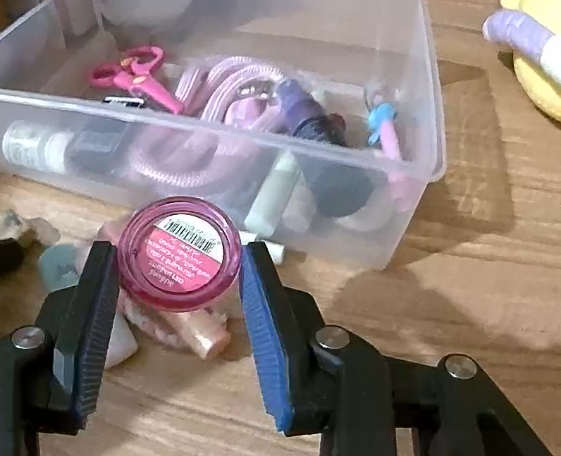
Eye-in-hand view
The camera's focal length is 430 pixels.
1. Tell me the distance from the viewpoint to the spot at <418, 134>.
19.8 cm.
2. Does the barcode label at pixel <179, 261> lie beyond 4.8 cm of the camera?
Yes.
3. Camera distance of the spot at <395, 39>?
26.9 cm.
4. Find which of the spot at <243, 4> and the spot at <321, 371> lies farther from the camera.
The spot at <243, 4>.
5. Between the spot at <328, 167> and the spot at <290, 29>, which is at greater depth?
The spot at <290, 29>.
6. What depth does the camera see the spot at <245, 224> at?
21.3 cm.
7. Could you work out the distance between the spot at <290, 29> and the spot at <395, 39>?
7.5 cm.
